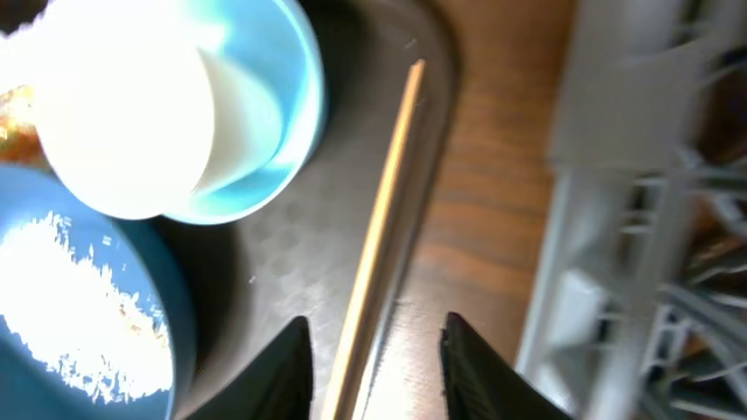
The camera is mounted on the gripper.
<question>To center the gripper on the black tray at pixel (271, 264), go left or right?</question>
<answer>left</answer>
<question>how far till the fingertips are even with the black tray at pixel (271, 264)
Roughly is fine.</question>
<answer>about 12 cm</answer>
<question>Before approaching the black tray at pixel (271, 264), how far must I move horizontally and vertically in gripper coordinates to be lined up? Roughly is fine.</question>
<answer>left: 6 cm and down: 6 cm</answer>
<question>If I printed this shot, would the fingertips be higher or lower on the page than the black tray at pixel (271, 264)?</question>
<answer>lower</answer>
